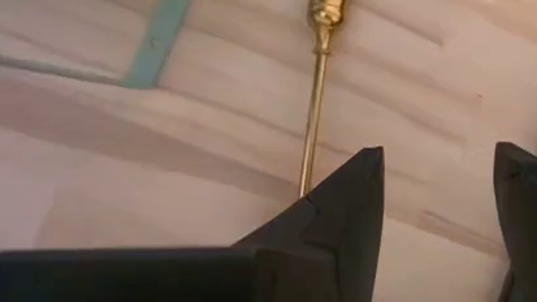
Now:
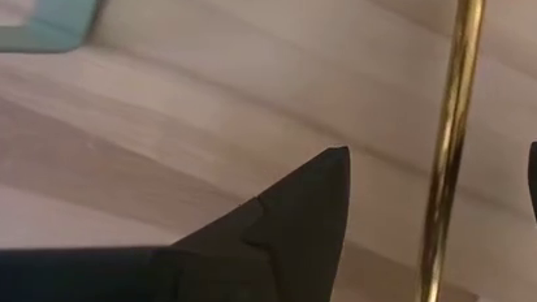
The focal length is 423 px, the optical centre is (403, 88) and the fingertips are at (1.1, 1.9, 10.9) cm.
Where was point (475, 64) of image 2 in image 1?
[322, 91]
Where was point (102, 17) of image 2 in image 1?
[161, 74]
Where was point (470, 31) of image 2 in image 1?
[319, 76]
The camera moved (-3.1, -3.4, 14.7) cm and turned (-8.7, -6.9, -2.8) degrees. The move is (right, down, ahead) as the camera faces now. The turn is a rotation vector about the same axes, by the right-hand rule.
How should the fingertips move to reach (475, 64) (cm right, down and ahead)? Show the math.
In image 1: (322, 91)
Lens distortion: small
With the camera's turn undone = (322, 91) rotated by (8.7, 6.9, 2.8) degrees = (375, 24)
Parallax in x = 375 − 475 = -100 px
Pixels from centre = 375 − 403 = -28 px
Depth = (focal length × move right − pixels from centre × move ahead) / parallax = (423 × (-3.1) − (-28) × 14.7) / (-100) = (-1311.3 − (-411.6)) / (-100) = -899.7 / (-100) = 9.0 cm
Right of the camera = (x − centre x) × depth / focal length = (475 − 403) × 9.0 / 423 = 1.5 cm
Down from the camera = (y − centre y) × depth / focal length = (64 − 88) × 9.0 / 423 = -0.5 cm
Offset = (right, down, depth) − fingertips = (1.5, -0.5, 9.0) − (1.1, 1.9, 10.9) = (0.4, -2.4, -1.9) cm
Between the fingers? no
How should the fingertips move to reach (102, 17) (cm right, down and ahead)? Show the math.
In image 1: (161, 74)
Lens distortion: small
With the camera's turn undone = (161, 74) rotated by (8.7, 6.9, 2.8) degrees = (223, 1)
Parallax in x = 223 − 102 = 121 px
Pixels from centre = 223 − 403 = -180 px
Depth = (focal length × move right − pixels from centre × move ahead) / parallax = (423 × (-3.1) − (-180) × 14.7) / 121 = (-1311.3 − (-2646)) / 121 = 1334.7 / 121 = 11.0 cm
Right of the camera = (x − centre x) × depth / focal length = (102 − 403) × 11.0 / 423 = -7.8 cm
Down from the camera = (y − centre y) × depth / focal length = (17 − 88) × 11.0 / 423 = -1.8 cm
Offset = (right, down, depth) − fingertips = (-7.8, -1.8, 11.0) − (1.1, 1.9, 10.9) = (-8.9, -3.7, 0.1) cm
Between the fingers? no
